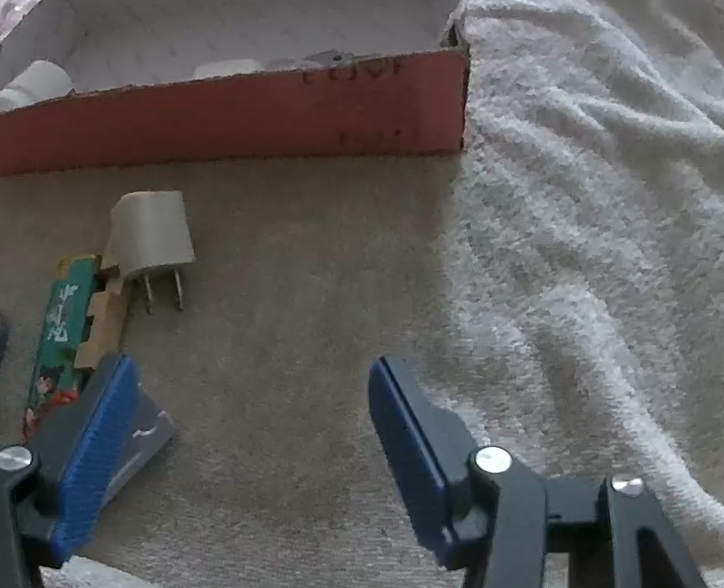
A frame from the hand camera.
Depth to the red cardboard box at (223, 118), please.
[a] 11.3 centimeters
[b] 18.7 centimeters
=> b
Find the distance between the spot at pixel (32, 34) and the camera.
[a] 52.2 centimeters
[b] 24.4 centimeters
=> b
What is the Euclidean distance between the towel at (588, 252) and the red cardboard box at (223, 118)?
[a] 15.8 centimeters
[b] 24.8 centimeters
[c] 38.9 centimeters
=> a
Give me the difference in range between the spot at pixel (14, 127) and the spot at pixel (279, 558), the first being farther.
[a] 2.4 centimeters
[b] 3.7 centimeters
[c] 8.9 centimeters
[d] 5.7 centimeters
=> d
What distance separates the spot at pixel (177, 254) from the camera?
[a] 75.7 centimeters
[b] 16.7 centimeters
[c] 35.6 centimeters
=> b
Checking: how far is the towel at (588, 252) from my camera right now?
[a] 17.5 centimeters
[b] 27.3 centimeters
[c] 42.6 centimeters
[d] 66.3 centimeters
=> a
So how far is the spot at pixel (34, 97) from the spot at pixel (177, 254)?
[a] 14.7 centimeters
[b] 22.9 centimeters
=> a
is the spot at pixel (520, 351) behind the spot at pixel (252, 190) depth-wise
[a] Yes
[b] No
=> b
